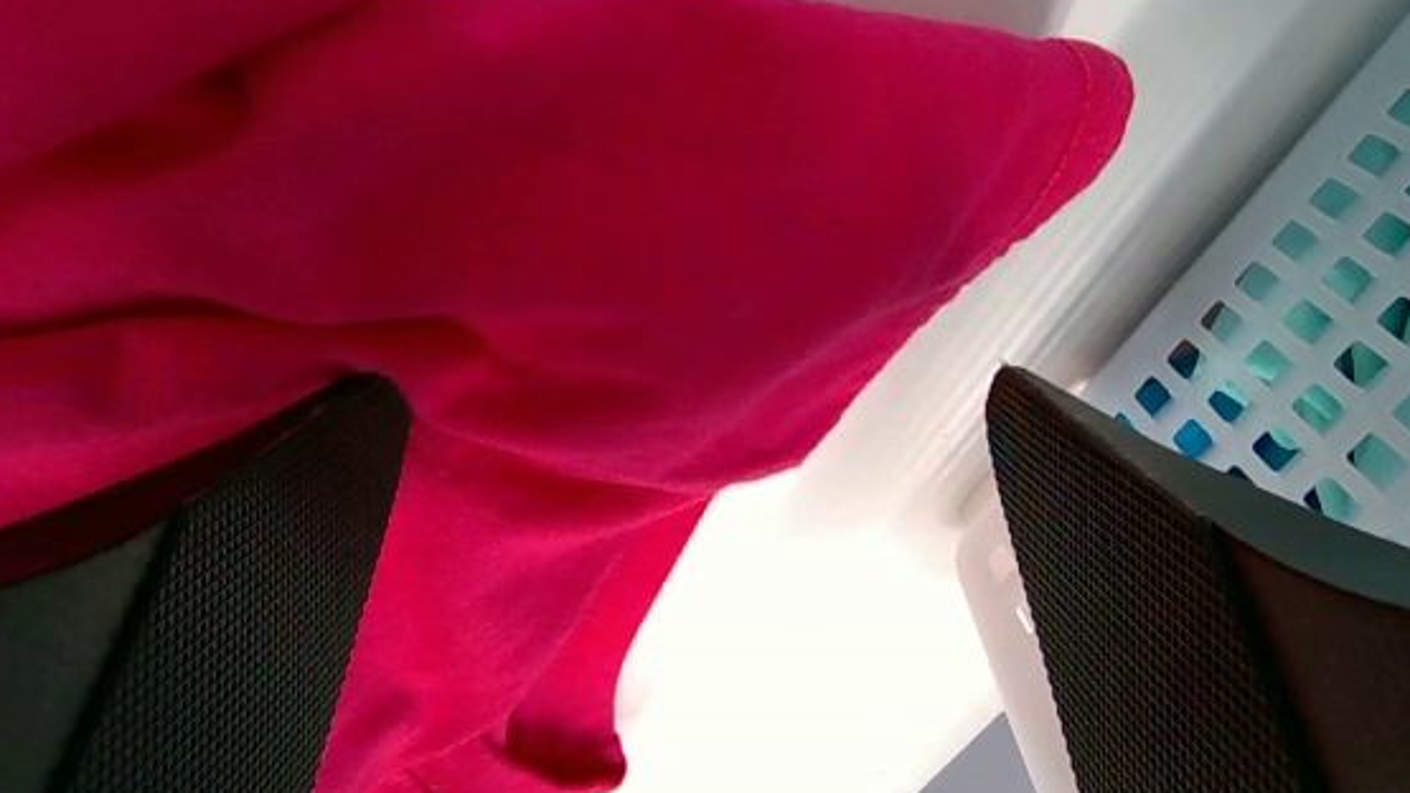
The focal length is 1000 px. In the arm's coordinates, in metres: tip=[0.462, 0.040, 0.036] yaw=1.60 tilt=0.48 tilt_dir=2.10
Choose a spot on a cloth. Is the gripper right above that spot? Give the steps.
Cloth: pixel (227, 161)
Where the gripper would land: (688, 375)
Gap right in the image ~ -0.053 m
Gap up in the image ~ 0.046 m
Image right, in the arm's axes = (cos(yaw), sin(yaw)) = (cos(1.60), sin(1.60)) = (-0.029, 1.000)
Image up, in the arm's axes = (-sin(yaw), cos(yaw)) = (-1.000, -0.029)
Move = gap right * image right + gap up * image up = -0.053 * (-0.029, 1.000) + 0.046 * (-1.000, -0.029) = (-0.044, -0.054) m
Goal = tip + move = (0.462, 0.040) + (-0.044, -0.054) = (0.418, -0.014) m
Length of the move = sqrt((-0.044)**2 + (-0.054)**2) = 0.070 m
Lined up (within 0.02 m)? 0.070 >= 0.02, so no
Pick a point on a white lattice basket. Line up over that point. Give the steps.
White lattice basket: pixel (1327, 359)
Where the gripper would land: (688, 375)
Gap right in the image ~ 0.115 m
Gap up in the image ~ -0.018 m
Image right, in the arm's axes = (cos(yaw), sin(yaw)) = (cos(1.60), sin(1.60)) = (-0.029, 1.000)
Image up, in the arm's axes = (-sin(yaw), cos(yaw)) = (-1.000, -0.029)
Move = gap right * image right + gap up * image up = 0.115 * (-0.029, 1.000) + (-0.018) * (-1.000, -0.029) = (0.015, 0.116) m
Goal = tip + move = (0.462, 0.040) + (0.015, 0.116) = (0.477, 0.156) m
Length of the move = sqrt(0.015**2 + 0.116**2) = 0.117 m
Lined up already (within 0.02 m)? 0.117 >= 0.02, so no
